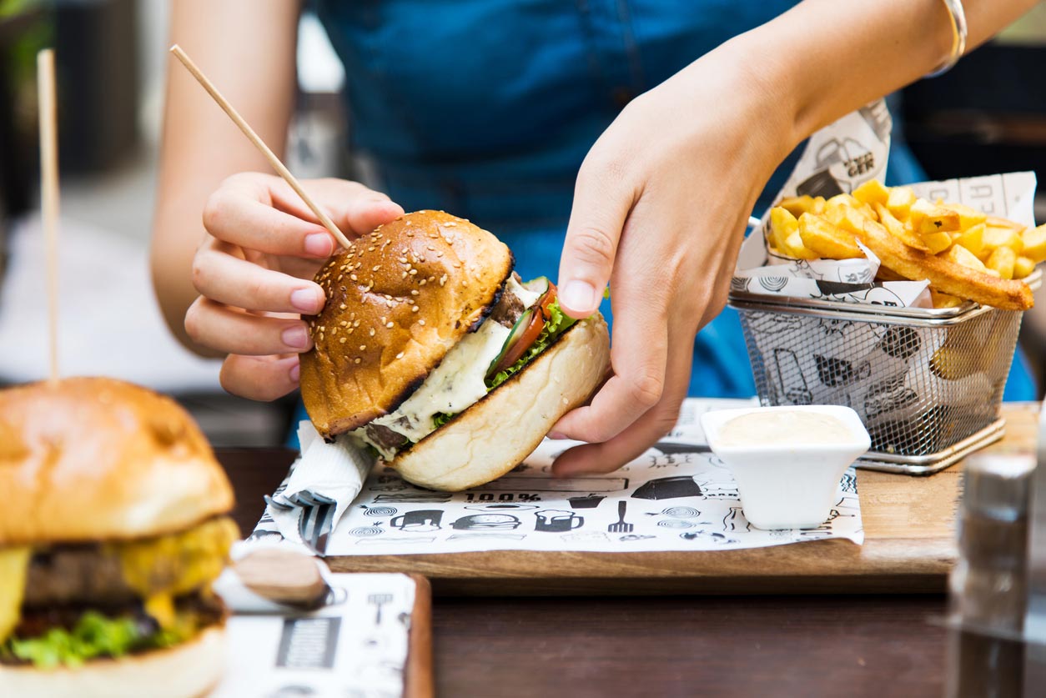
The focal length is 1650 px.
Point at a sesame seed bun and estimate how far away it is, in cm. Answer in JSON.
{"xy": [395, 313], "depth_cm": 65.4}
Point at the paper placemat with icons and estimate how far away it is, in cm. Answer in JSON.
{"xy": [565, 508], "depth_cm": 65.7}
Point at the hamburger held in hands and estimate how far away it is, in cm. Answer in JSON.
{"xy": [444, 353], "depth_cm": 64.7}
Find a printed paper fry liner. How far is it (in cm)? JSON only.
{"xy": [872, 353], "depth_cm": 69.8}
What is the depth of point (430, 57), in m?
0.844
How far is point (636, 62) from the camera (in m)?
0.838
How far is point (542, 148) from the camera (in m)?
0.870
